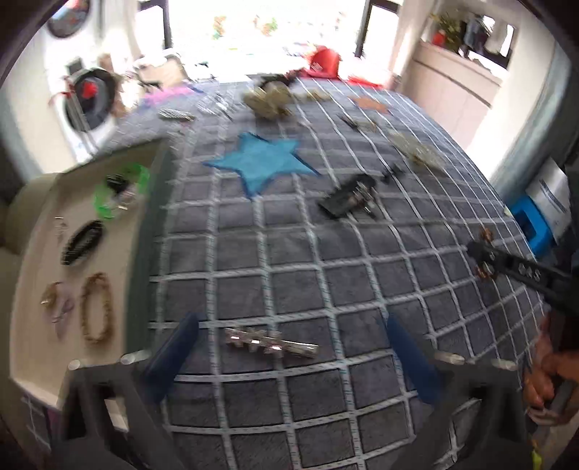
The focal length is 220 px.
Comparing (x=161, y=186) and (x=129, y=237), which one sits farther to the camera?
(x=161, y=186)

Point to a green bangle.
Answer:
[119, 192]

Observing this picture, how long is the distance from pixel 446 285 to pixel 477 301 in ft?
0.164

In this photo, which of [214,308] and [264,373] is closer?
[264,373]

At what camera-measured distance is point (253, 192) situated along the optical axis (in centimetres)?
21.5

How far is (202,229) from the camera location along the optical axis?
18.6cm

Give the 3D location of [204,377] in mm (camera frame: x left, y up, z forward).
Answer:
(58, -87, 123)

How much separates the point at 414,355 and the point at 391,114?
479 millimetres

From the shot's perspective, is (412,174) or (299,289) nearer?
(299,289)

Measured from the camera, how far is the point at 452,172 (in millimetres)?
288

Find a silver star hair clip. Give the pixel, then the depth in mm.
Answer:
(271,345), 141 mm

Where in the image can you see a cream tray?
(36,260)

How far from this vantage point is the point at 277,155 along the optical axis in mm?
252

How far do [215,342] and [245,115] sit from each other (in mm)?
329

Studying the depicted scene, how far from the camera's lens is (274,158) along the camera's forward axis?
24.7 centimetres

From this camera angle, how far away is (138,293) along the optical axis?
12.8 centimetres

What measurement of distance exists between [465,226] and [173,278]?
0.326m

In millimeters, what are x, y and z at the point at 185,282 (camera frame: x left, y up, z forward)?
(83, -27, 159)

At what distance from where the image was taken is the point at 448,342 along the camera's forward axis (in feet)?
0.477

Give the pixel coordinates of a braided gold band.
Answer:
[96,307]

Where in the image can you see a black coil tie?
(83, 242)

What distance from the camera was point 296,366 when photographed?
134 millimetres
